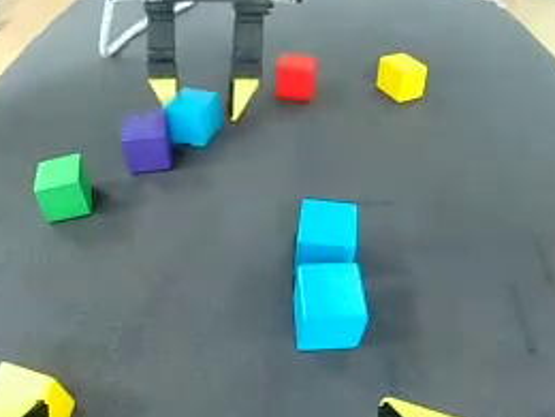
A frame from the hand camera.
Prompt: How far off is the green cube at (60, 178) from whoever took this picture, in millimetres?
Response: roughly 265 mm

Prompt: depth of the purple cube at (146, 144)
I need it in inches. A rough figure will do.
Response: roughly 11 in

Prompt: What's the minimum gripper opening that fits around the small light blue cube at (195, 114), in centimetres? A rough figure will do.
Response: roughly 4 cm

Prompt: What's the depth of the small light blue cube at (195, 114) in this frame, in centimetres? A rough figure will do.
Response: roughly 31 cm

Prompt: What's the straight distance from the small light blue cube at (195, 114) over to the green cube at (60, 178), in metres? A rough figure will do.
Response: roughly 0.10 m

